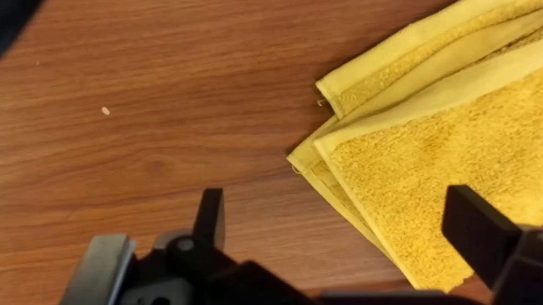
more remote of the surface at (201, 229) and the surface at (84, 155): surface at (84, 155)
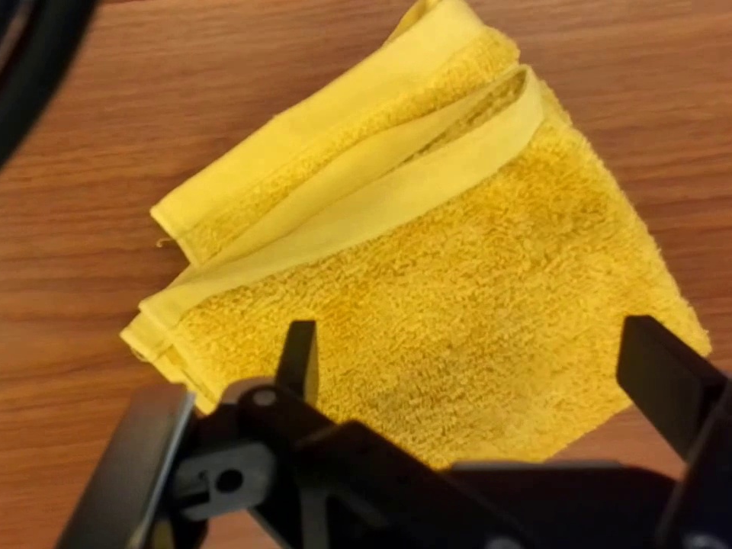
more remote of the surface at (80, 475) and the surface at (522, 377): surface at (80, 475)
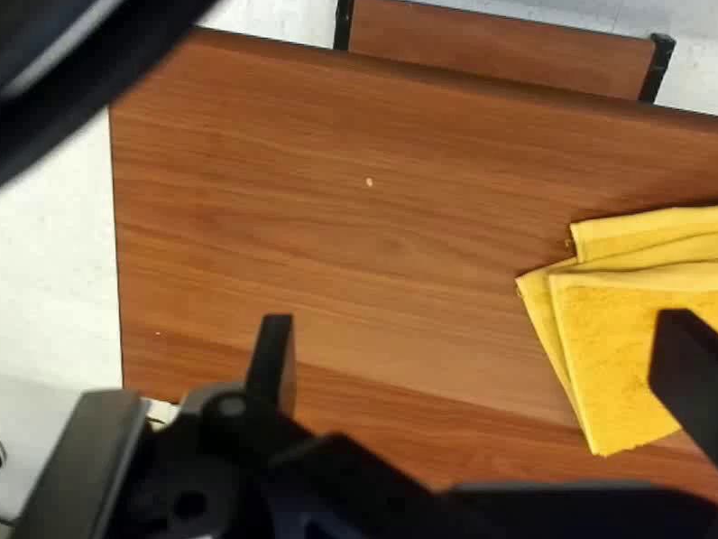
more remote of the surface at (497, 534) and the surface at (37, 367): surface at (37, 367)
